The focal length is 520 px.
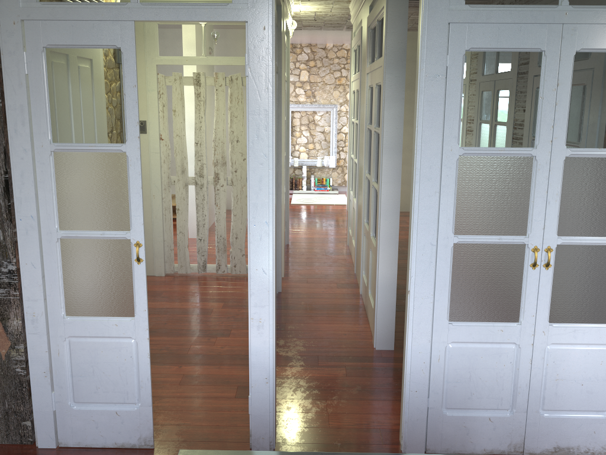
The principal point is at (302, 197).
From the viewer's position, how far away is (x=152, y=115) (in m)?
5.27

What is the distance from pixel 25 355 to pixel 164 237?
2830 millimetres

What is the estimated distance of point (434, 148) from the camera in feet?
8.11

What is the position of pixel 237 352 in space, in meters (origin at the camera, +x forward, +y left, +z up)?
(3.88, 0.48, -1.14)

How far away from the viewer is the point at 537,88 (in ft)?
8.02

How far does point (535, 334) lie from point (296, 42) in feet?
28.4

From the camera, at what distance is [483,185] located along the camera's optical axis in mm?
2527

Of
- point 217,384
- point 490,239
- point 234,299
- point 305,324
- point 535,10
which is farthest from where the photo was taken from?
point 234,299

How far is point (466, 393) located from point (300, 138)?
27.9 feet

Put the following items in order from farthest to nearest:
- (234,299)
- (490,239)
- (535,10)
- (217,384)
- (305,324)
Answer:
(234,299) → (305,324) → (217,384) → (490,239) → (535,10)

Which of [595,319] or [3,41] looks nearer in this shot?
[3,41]

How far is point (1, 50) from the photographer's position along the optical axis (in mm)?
2436

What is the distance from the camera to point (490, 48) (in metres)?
2.41

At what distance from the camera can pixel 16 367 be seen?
2732 mm

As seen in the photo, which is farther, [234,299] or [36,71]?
[234,299]

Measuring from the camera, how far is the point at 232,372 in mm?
3583

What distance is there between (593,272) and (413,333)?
3.07ft

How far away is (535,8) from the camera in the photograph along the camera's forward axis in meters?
2.37

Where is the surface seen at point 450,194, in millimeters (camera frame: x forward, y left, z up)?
(2522, -708, 17)

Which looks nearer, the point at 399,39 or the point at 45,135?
the point at 45,135

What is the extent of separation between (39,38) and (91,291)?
124 cm

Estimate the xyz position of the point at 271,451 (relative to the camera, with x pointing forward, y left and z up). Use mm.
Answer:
(1767, 105, -854)

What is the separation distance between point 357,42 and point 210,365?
3844 mm
